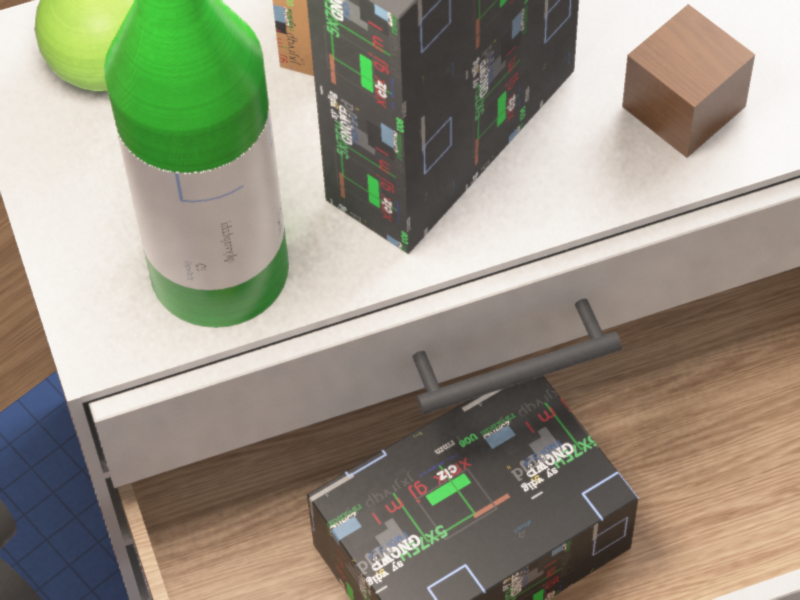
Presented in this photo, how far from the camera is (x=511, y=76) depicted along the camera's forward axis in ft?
4.096

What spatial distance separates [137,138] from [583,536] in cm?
37.0

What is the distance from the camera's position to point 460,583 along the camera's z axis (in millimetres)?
1289

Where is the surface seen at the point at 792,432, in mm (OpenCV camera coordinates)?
(237, 80, 1410)

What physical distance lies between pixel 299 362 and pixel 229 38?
0.773 ft

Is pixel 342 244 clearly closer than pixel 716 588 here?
Yes

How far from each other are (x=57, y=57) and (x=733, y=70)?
0.371 m

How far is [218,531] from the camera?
1.385m

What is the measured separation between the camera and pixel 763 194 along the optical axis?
129.3 centimetres

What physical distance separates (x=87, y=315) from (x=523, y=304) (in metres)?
0.239

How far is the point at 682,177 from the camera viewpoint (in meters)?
1.290

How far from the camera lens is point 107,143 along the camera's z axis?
4.299 feet

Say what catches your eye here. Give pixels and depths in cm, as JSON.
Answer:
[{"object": "cube", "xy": [687, 80], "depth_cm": 126.2}]

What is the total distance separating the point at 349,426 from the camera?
141.9cm

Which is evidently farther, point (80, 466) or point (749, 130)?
point (80, 466)

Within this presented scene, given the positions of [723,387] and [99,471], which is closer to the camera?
[99,471]

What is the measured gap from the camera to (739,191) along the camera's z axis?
4.228 ft

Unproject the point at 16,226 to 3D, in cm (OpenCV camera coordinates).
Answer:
(-21.1, -4.0, 128.3)
